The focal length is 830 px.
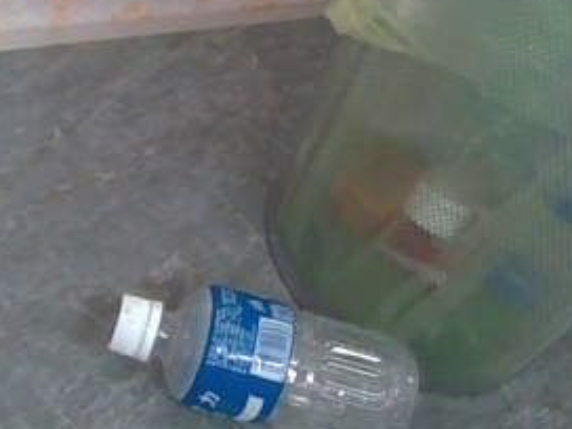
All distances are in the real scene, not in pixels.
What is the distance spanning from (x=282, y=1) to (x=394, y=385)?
1.560 feet

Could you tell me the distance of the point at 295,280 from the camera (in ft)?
1.750

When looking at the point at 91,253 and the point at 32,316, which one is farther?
the point at 91,253

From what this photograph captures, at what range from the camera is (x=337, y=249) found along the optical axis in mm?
496

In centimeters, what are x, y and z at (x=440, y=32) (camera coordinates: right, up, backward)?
(7.2, 8.5, -38.0)

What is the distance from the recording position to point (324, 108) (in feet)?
1.623

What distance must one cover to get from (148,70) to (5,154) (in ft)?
0.503

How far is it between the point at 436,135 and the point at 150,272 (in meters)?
0.197

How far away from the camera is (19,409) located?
42.1 centimetres

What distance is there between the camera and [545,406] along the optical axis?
0.561 meters

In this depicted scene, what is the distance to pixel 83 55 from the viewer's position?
0.619m

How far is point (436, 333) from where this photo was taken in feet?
1.607

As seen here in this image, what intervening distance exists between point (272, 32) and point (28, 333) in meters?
0.390

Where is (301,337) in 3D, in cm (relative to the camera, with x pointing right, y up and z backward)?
(0.8, -6.2, -43.9)

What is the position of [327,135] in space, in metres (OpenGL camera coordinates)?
(0.024, 0.047, -0.491)

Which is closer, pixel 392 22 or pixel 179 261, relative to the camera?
pixel 392 22

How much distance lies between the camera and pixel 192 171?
1.905 feet

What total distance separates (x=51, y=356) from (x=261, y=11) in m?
0.437

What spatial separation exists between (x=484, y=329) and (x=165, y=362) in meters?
0.182

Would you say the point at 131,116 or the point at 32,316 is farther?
the point at 131,116

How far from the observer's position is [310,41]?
75.3 cm

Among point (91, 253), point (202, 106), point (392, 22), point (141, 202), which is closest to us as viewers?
point (392, 22)

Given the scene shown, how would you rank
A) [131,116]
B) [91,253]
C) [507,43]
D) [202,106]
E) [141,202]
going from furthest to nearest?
[202,106], [131,116], [141,202], [91,253], [507,43]
